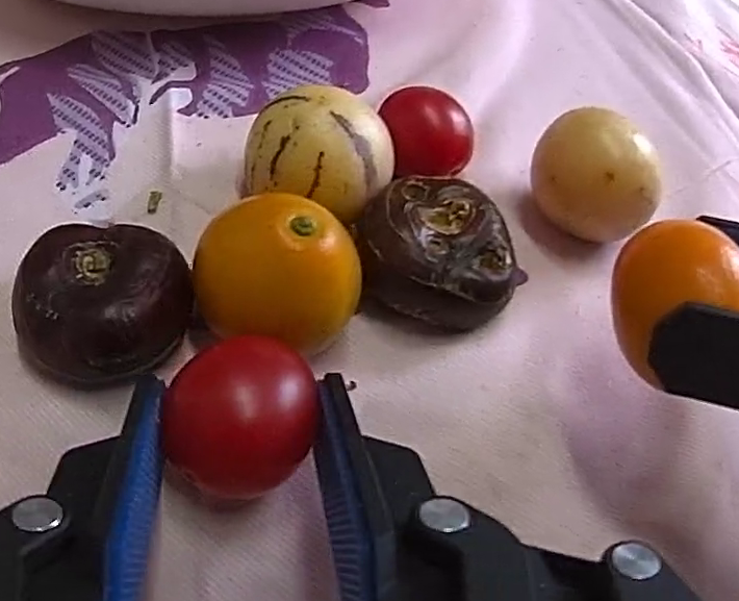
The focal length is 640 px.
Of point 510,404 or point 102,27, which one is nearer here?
point 510,404

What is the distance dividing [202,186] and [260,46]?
0.075 metres

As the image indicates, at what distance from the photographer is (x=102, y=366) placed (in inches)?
4.94

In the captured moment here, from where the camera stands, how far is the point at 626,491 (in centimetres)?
14.3

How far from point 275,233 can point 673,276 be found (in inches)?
3.19

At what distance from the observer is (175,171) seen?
17.5cm

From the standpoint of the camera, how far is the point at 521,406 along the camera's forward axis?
15.2cm

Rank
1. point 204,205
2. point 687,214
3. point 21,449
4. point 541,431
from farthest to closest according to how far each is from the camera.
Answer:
1. point 687,214
2. point 204,205
3. point 541,431
4. point 21,449

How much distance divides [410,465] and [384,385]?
52mm

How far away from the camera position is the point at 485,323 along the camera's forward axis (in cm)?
16.5

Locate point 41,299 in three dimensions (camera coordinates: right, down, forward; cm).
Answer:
(-7.0, 0.1, 12.4)

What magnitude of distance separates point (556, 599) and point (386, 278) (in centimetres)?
9.0

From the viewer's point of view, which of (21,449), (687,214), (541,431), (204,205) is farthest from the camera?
(687,214)

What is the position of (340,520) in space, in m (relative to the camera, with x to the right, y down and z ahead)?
(-0.003, 0.034, 0.096)

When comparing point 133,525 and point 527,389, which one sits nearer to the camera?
point 133,525

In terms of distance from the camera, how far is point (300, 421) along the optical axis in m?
0.113

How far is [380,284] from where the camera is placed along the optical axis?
0.496 feet

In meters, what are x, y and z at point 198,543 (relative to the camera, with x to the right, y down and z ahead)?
(-0.032, 0.050, 0.120)

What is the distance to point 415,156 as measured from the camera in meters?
0.177

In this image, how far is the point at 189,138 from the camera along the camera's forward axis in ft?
0.605

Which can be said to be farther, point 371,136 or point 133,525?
point 371,136

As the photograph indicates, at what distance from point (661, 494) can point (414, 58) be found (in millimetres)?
172

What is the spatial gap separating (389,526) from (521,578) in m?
0.020
